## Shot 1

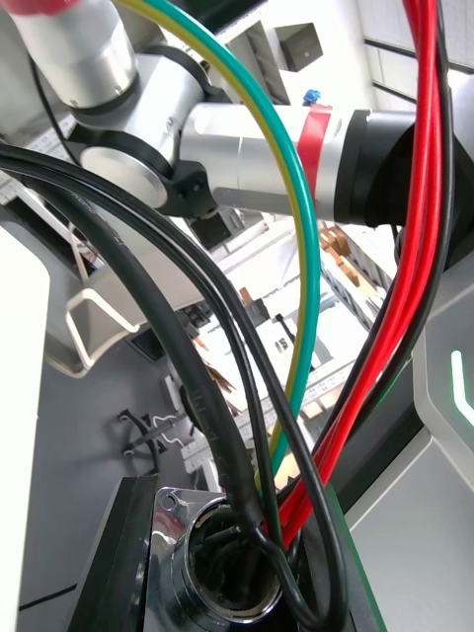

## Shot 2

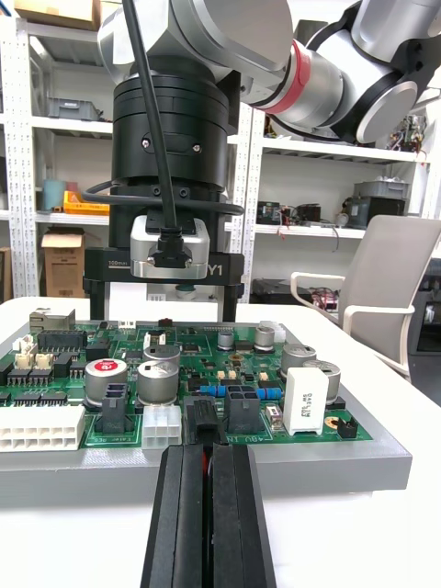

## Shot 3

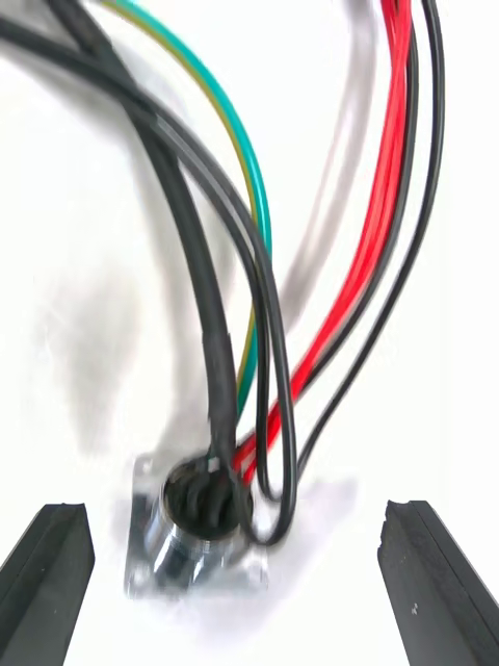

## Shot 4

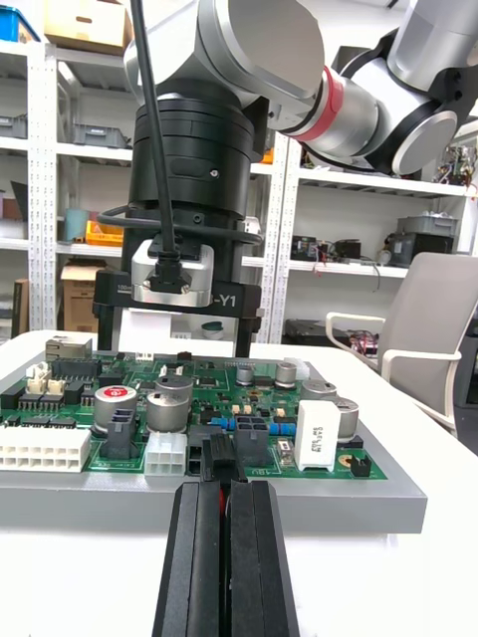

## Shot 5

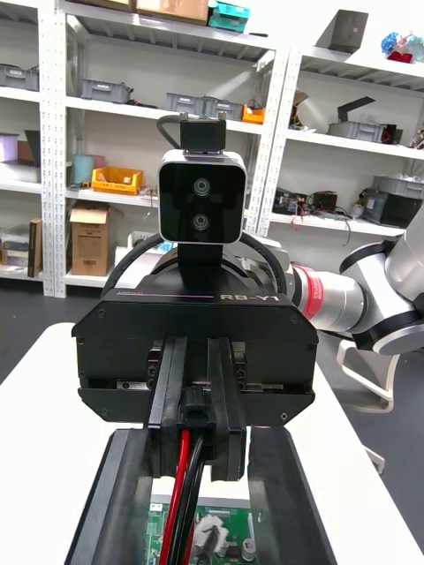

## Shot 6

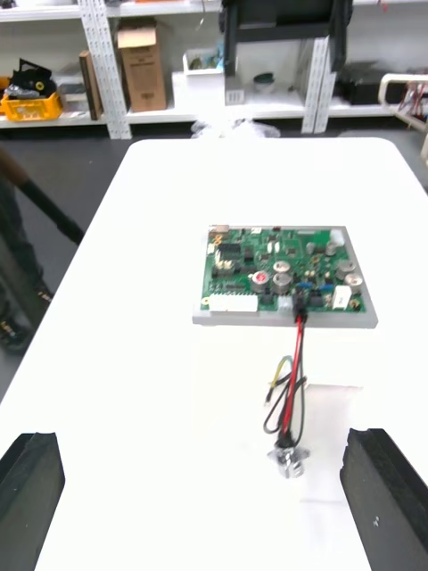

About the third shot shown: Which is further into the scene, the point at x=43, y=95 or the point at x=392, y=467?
It's the point at x=392, y=467.

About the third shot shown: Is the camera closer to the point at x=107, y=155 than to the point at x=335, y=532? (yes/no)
yes

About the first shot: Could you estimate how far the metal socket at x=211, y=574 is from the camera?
The metal socket at x=211, y=574 sits about 8.1 cm away.

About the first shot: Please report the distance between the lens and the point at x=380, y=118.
Estimated at 28.4 cm.

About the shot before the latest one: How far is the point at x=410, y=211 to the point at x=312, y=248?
Best guess: 76.2 cm.

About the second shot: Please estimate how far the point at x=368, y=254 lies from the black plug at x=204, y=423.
Roughly 153.2 cm.

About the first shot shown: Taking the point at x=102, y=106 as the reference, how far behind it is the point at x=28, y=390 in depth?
24.8 cm farther.

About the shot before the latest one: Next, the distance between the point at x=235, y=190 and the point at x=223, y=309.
~5.9 cm

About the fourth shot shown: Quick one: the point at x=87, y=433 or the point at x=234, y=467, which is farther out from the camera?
Probably the point at x=87, y=433.

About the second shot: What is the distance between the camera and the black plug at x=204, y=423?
Somewhere near 11.6 cm.

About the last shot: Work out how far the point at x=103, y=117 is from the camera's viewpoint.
About 246.0 cm from the camera.

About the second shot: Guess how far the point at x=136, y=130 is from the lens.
24.4 cm or so.

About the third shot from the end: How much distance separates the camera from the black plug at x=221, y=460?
It's 11.8 cm away.

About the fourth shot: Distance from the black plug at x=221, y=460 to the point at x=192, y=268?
They're about 10.5 cm apart.

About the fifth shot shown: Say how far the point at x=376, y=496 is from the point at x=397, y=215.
Approximately 250.7 cm.

